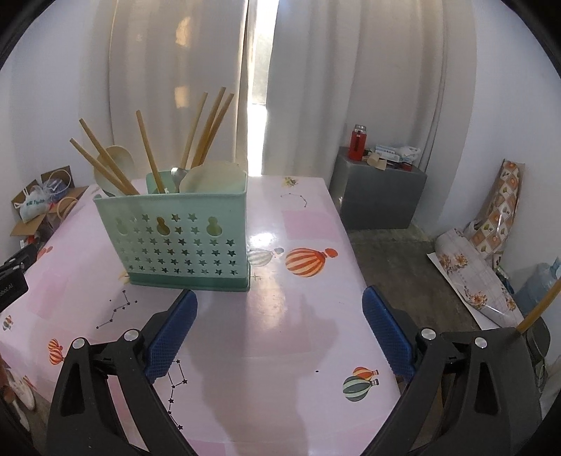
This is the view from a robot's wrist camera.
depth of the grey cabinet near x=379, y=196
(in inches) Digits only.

41.9

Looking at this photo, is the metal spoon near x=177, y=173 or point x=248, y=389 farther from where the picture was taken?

metal spoon near x=177, y=173

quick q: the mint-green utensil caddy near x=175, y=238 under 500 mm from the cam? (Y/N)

Y.

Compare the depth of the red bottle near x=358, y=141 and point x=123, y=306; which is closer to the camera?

point x=123, y=306

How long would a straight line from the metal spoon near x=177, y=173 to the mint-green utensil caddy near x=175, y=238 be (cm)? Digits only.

7.7

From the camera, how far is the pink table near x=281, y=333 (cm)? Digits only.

22.5

